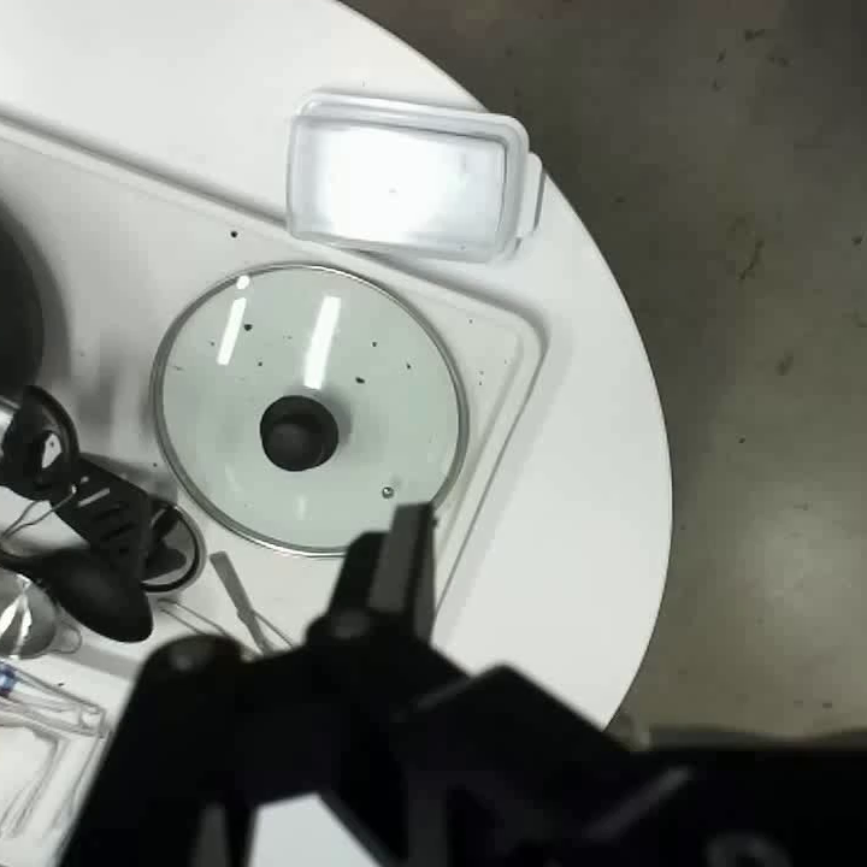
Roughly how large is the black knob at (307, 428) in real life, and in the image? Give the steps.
Physical size ≈ 5.5 cm
Edges: (262, 444), (334, 420)
Size in the image = sqrt((334 - 262)^2 + (444 - 420)^2) = 76 px
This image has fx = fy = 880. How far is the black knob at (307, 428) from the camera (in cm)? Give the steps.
Distance = focal length * physical size / size in the image = 880 * 5.5 / 76 = 63.7 cm
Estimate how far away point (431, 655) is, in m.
0.109
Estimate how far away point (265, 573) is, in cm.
75.0
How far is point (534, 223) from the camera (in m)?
0.620
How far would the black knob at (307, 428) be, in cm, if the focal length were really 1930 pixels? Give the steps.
Distance = focal length * physical size / size in the image = 1930 * 5.5 / 76 = 139.7 cm
